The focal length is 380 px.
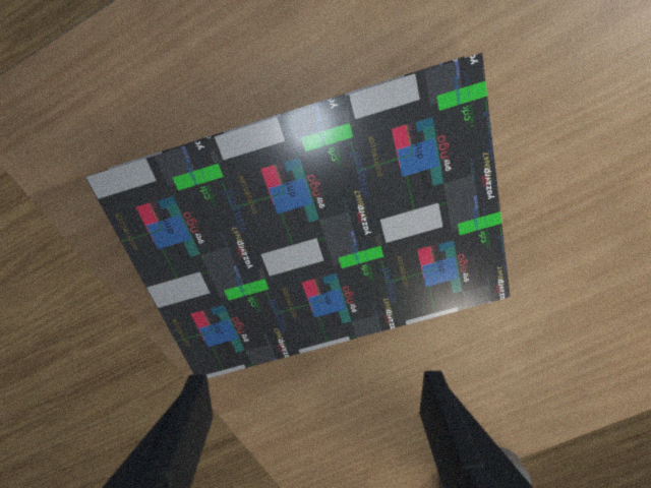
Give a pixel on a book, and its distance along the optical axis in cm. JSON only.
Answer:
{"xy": [318, 221], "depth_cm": 25.2}

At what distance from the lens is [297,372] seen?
336 mm

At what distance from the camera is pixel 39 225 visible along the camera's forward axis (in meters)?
0.97

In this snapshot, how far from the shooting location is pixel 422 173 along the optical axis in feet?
0.80

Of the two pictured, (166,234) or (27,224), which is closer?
(166,234)

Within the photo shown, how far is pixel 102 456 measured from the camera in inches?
50.95

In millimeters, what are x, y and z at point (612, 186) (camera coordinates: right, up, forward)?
(215, 43, 283)

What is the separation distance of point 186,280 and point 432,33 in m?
0.23

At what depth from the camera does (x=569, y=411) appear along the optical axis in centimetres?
37.0

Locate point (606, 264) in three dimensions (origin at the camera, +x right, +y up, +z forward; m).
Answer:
(0.230, -0.017, 0.309)

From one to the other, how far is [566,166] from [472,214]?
0.09 meters

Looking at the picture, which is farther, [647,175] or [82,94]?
[647,175]

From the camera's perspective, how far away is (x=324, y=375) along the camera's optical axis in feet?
1.11

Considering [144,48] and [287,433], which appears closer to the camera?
[144,48]

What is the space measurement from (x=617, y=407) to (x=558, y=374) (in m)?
0.08

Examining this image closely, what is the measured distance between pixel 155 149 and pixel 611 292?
37.8cm

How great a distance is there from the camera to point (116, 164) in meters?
0.26

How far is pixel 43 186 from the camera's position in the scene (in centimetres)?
26.3
